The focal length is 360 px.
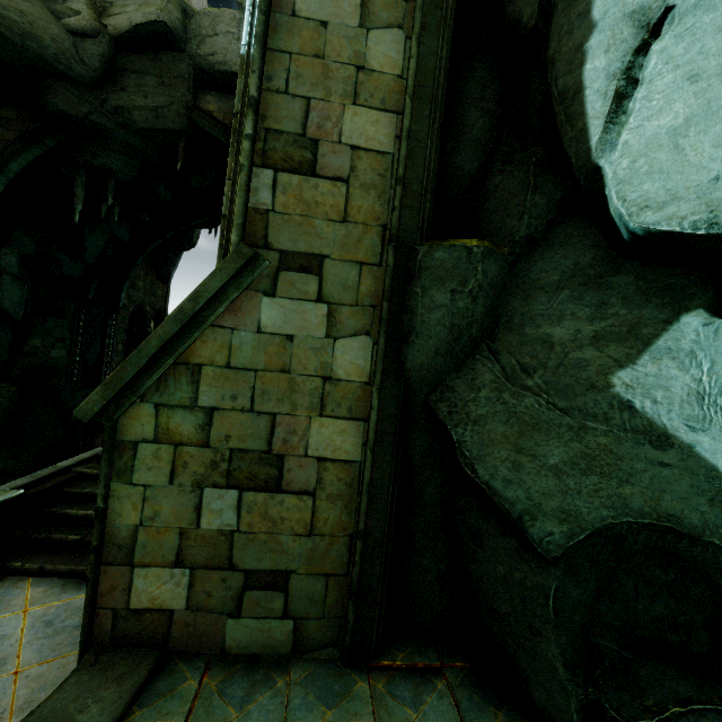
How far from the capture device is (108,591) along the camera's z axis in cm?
354

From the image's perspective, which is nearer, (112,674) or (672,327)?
(672,327)

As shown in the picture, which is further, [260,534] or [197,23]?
[197,23]

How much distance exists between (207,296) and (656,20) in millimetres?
4353

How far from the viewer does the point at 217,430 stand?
3.65m

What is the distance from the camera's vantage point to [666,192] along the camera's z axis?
107 inches

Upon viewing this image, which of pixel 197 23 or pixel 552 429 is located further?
pixel 197 23

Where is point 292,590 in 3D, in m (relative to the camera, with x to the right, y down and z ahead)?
(-0.71, 2.37, 3.73)

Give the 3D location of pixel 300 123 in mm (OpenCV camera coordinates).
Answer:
(-625, -2458, 3736)

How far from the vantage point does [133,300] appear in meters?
26.4

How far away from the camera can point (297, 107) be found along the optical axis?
3732mm

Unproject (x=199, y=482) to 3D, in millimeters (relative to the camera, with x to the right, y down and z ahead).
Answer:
(-1627, 1219, 3629)

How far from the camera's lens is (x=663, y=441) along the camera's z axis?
279cm

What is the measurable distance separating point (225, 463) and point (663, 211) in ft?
14.3

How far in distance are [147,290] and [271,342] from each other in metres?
29.6

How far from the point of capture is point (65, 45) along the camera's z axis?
1218cm

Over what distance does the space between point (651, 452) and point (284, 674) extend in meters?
3.93

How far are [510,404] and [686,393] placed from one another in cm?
131

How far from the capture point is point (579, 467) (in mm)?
2908

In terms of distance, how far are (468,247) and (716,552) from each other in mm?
3001

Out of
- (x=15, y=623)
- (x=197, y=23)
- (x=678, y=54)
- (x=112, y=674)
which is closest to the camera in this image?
(x=678, y=54)

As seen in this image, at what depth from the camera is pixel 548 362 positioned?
3.35 metres

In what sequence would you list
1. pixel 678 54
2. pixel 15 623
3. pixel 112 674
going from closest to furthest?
pixel 678 54
pixel 112 674
pixel 15 623
